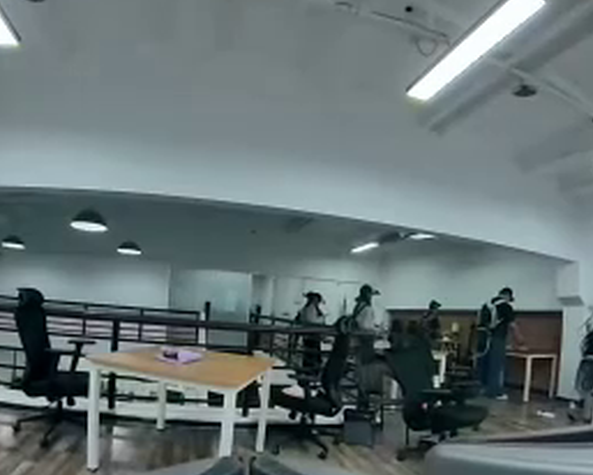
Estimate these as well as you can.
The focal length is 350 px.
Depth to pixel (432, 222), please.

The depth is 3.84 meters.

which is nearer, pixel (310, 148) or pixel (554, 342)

Closer: pixel (310, 148)

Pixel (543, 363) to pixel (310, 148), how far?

4.96 meters

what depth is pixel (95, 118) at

Around 2.95 meters.

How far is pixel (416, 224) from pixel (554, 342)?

It's about 3.41 meters.

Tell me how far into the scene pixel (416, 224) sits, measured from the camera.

Looks like 3.77 meters.

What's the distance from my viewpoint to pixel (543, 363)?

4.92 meters from the camera.

